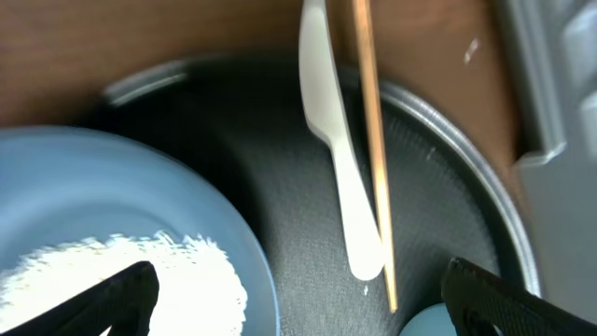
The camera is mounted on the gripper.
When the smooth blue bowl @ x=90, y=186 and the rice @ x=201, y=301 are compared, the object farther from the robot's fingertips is the smooth blue bowl.
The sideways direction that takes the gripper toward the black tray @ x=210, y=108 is left.
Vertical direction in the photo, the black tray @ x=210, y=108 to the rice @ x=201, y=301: down.
